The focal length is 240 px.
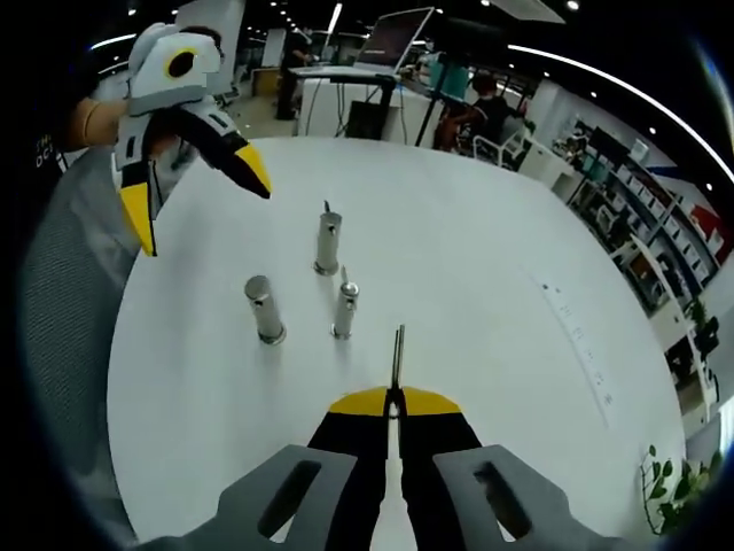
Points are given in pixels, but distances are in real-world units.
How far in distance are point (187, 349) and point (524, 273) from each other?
1.434 feet

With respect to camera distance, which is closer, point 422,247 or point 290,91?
point 422,247

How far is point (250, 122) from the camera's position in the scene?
243.9 cm

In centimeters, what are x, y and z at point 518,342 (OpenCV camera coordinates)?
(16.0, 7.3, 24.7)

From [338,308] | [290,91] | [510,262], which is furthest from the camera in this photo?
[290,91]

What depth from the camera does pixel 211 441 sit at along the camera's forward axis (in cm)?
11.7

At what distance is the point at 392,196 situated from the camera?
0.373 meters

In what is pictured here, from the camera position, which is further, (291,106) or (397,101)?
(291,106)

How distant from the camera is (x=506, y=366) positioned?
0.223 m

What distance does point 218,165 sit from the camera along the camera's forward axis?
145mm

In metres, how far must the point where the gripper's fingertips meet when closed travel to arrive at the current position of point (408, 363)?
0.081

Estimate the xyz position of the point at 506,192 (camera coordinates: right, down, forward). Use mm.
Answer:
(325, -231, 553)

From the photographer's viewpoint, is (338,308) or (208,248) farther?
(208,248)

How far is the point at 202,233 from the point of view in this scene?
9.27 inches

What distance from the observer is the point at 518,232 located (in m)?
0.421

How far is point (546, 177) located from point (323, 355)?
3.598m

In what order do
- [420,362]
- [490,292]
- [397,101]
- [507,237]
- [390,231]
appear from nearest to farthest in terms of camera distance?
[420,362] < [490,292] < [390,231] < [507,237] < [397,101]

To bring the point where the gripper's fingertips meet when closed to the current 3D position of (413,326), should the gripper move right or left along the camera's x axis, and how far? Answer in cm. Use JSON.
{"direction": "right", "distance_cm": 2.5}

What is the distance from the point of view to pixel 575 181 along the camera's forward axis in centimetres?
259.2

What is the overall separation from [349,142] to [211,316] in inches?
18.89

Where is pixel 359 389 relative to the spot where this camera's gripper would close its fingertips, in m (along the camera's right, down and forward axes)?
(-0.022, 0.025, 0.053)

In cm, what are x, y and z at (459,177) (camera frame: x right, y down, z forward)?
(17.7, -23.8, 51.0)

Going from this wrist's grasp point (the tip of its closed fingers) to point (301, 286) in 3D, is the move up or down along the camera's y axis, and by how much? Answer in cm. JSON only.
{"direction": "up", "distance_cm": 5.6}

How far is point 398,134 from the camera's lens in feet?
5.931

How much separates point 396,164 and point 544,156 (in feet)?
10.511

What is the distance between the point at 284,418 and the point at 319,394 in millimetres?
34

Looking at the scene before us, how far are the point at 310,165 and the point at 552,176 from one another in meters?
3.525
